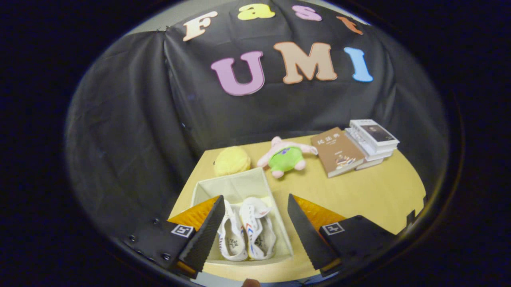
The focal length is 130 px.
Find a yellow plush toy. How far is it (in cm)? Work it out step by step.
Pixel: (231, 160)
Edges: (213, 163), (249, 157)
Size in pixels = sqrt((249 - 213)**2 + (163 - 157)**2) = 36 px
True size ~ 15.3 cm
Depth = focal length * true size / size in pixels = 130 * 15.3 / 36 = 55.2 cm
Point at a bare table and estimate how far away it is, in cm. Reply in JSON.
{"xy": [359, 191], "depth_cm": 35.3}
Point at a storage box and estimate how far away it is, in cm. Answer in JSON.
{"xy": [239, 184], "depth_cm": 36.1}
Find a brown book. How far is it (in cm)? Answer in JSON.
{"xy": [337, 151], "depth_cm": 49.5}
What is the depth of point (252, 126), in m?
0.890
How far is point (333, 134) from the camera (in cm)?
60.3
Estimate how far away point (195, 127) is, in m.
0.890
